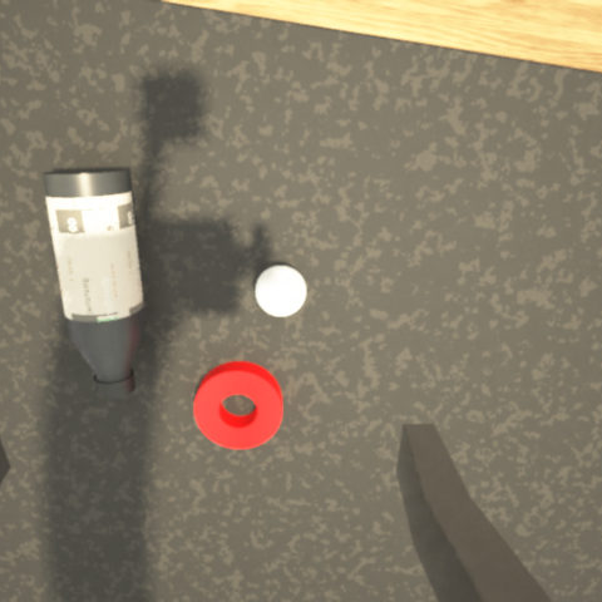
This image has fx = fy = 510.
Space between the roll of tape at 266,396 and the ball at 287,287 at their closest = 54mm
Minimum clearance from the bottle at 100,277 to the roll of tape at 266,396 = 48mm
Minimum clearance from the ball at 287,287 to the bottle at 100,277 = 85mm
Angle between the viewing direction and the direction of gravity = 19°
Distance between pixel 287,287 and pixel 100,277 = 129mm
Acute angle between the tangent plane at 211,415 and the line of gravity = 89°
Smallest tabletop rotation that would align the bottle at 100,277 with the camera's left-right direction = 90°
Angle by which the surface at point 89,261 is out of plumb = 82°
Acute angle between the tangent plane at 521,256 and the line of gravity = 90°
